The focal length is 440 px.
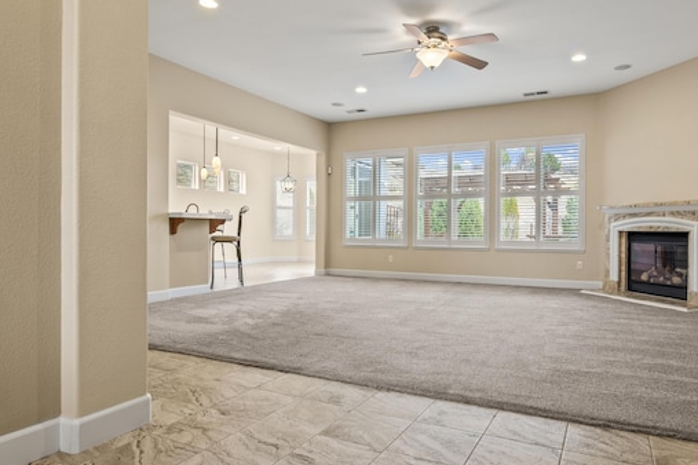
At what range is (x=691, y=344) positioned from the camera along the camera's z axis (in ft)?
10.3

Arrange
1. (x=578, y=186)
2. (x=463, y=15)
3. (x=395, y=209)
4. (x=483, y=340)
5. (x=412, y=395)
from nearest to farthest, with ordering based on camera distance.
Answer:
1. (x=412, y=395)
2. (x=483, y=340)
3. (x=463, y=15)
4. (x=578, y=186)
5. (x=395, y=209)

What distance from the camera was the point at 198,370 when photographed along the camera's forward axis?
9.07 ft

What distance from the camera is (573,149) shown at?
6421 millimetres

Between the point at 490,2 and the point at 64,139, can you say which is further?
the point at 490,2

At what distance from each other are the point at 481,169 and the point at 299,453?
614 centimetres

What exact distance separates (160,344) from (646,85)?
627cm

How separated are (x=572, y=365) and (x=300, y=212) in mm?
9946

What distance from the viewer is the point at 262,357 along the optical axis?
9.73 feet

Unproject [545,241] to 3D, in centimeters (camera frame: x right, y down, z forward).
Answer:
(303, 14, 658)

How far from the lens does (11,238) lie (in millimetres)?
1653

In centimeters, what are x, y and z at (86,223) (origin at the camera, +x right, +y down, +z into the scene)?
(-99, -3, 176)

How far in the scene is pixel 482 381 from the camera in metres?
2.41

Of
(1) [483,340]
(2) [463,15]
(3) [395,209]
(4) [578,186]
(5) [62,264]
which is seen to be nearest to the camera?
(5) [62,264]

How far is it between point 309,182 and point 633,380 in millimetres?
10176

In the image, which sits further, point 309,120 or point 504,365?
point 309,120

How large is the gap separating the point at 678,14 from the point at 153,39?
5.11m

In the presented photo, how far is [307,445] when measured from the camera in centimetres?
177

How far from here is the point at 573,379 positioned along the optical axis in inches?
95.3

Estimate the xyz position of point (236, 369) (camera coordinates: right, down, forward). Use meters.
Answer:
(-0.69, 0.85, 2.79)

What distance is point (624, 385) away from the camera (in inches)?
90.3

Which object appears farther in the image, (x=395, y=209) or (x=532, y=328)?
(x=395, y=209)

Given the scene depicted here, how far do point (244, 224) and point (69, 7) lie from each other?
9.50 meters
